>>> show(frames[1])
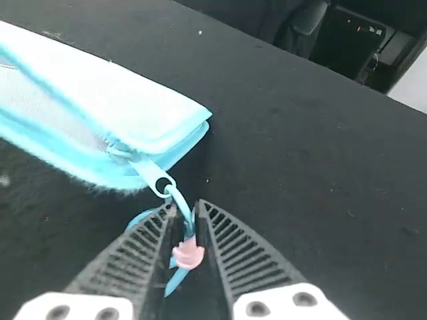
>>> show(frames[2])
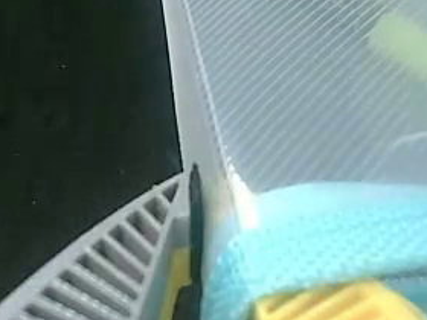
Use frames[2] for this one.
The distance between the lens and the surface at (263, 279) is 0.102m.
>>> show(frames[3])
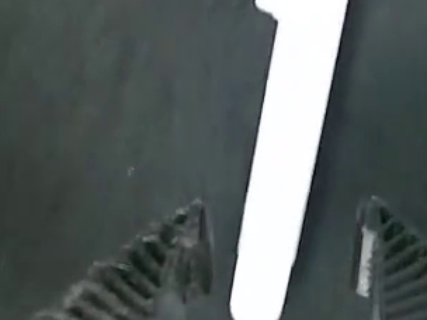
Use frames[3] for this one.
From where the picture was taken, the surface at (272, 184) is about 0.138m away.
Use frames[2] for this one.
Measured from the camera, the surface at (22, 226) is 0.245m away.
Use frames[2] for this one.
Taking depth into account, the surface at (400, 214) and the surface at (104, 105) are 0.157m apart.
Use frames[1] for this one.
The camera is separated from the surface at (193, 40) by 0.377m.
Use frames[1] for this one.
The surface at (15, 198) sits 0.218m from the camera.
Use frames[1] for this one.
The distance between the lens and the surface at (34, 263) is 0.195m.
